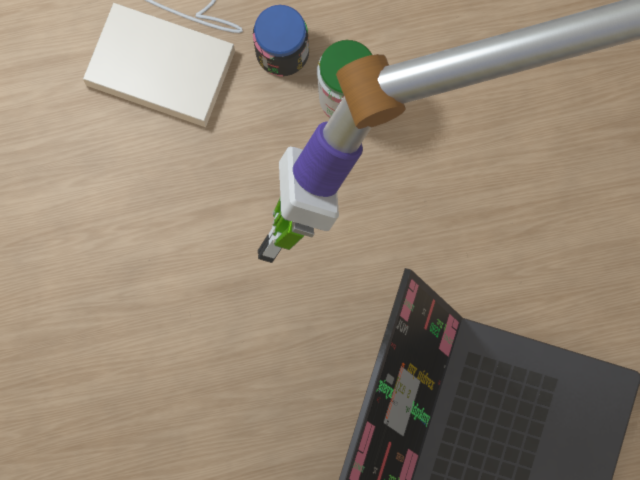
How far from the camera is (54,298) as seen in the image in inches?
99.19

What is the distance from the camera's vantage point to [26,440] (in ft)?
8.152

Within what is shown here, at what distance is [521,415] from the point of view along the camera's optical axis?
2.468m

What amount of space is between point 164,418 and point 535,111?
589 millimetres

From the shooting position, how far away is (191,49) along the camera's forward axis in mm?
2549

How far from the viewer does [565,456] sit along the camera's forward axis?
245.7 cm

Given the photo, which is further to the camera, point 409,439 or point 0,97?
point 0,97

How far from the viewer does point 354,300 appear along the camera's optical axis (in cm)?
251.2

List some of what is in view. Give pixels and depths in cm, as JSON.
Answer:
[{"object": "box", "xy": [159, 64], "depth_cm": 254.6}]

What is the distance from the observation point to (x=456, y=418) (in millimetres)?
2468

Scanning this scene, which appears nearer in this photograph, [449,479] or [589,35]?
[589,35]

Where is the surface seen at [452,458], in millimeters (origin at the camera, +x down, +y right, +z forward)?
(259, 157, 2459)

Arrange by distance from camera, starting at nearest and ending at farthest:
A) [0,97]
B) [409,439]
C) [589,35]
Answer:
[589,35] → [409,439] → [0,97]

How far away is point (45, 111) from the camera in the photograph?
8.424 feet

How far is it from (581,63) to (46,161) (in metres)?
0.671

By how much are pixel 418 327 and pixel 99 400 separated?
408mm

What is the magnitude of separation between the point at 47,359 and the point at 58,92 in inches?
13.14

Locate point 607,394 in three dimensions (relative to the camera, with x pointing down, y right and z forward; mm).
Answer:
(184, 342, 2472)
